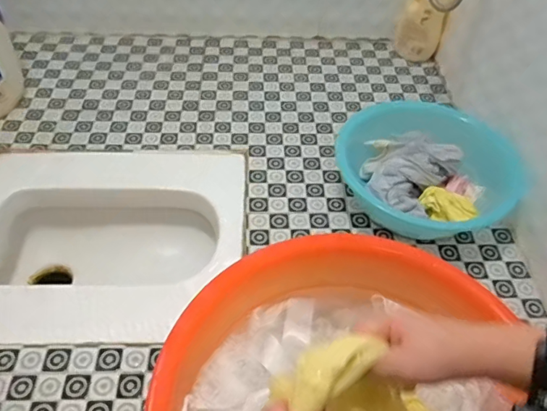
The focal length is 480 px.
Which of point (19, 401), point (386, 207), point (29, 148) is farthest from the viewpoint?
point (29, 148)

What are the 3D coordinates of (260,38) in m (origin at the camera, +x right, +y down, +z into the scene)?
(-0.034, -0.427, 1.229)

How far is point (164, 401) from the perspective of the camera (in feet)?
1.76

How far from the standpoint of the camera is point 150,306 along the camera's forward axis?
29.61 inches

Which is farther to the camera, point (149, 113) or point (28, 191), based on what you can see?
point (149, 113)

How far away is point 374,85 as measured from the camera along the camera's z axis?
3.724 feet

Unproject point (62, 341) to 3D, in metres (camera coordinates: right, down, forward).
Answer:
(-0.314, 0.202, 0.714)

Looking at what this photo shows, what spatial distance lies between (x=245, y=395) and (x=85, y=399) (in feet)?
0.77

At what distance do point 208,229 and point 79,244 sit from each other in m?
0.27

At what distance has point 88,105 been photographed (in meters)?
1.06

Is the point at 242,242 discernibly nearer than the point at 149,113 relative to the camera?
Yes

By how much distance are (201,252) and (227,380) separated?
0.41 meters

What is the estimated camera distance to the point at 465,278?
648 mm

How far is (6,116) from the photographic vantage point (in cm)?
102.4

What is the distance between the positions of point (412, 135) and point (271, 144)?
286 mm

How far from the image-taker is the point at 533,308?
78.1 centimetres

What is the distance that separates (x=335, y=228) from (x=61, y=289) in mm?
474

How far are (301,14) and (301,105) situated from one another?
25.1 cm

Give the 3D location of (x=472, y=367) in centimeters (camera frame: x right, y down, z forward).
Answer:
(16.3, 13.2, 39.3)

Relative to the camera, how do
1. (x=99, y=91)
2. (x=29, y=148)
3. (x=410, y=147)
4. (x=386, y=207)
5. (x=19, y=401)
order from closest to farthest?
(x=19, y=401) → (x=386, y=207) → (x=410, y=147) → (x=29, y=148) → (x=99, y=91)

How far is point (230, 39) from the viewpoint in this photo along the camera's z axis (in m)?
1.23

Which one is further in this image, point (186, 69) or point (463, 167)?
point (186, 69)

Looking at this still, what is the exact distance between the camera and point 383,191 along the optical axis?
83.8 cm
